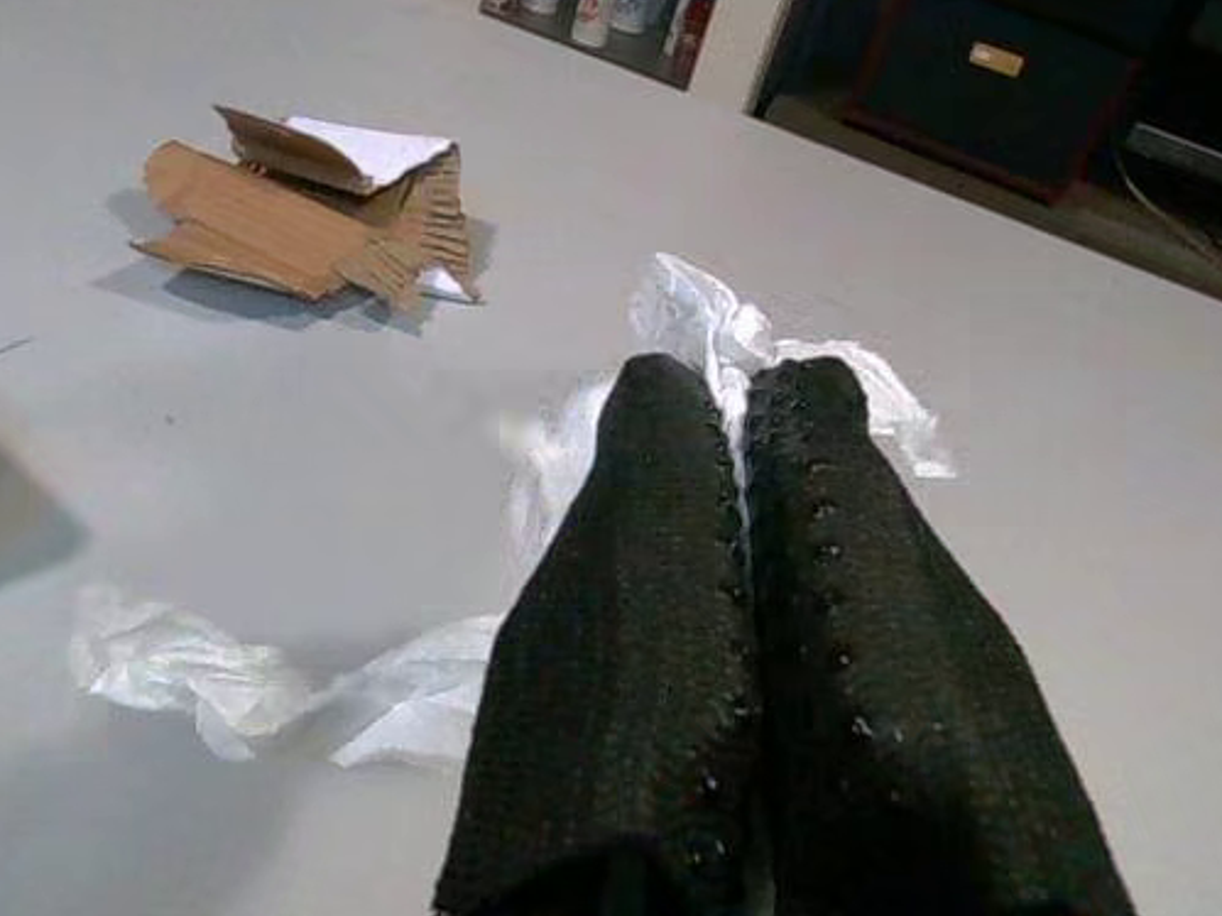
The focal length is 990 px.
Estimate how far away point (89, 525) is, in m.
0.213
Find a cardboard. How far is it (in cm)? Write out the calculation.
Location: (290, 219)
Edges: (145, 185), (467, 234)
Apparent size = sqrt((467 - 145)^2 + (234 - 185)^2) = 326 px
Real size ≈ 10.1 cm
Depth = focal length * real size / apparent size = 990 * 10.1 / 326 = 30.7 cm
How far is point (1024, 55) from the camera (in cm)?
93.3
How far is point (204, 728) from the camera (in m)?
0.180
